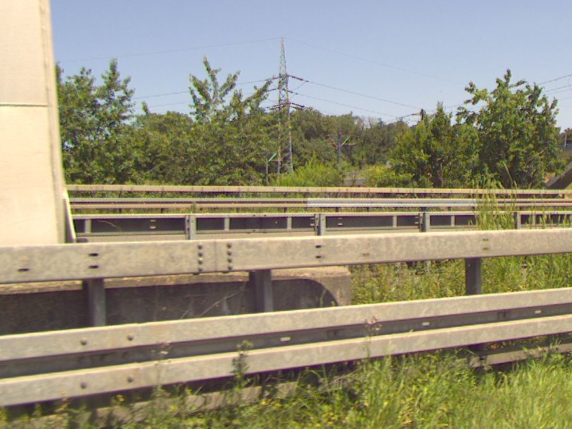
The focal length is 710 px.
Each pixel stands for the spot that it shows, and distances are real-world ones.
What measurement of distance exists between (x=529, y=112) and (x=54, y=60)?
22.0 meters

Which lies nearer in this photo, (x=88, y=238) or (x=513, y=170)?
(x=88, y=238)

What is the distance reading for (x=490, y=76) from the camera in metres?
32.7

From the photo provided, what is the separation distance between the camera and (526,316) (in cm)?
483

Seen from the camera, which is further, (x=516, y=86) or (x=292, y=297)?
(x=516, y=86)

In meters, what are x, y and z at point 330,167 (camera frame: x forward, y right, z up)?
(28.90, 1.87, 1.85)

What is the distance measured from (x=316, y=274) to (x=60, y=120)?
74.0 feet

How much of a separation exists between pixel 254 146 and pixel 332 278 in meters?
25.4

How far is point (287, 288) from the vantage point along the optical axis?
4.55 meters

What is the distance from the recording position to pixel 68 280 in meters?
3.91

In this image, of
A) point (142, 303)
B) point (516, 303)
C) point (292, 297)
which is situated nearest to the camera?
point (142, 303)

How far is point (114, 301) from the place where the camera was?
406 centimetres

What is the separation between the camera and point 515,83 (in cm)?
3521

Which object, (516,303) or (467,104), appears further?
(467,104)

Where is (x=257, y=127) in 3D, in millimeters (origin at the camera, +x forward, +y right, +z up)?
(28456, -1077, 3364)

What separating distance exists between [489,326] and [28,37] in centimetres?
338

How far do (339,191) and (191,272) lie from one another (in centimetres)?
2560

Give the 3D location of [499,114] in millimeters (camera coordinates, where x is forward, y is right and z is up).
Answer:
(32984, 10179, 4566)

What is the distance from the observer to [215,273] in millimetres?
4365

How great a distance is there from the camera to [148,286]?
4137 millimetres

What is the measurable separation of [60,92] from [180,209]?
65.6ft

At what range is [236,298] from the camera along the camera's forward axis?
4371mm

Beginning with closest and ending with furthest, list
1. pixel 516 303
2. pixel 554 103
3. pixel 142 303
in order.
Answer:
pixel 142 303 → pixel 516 303 → pixel 554 103
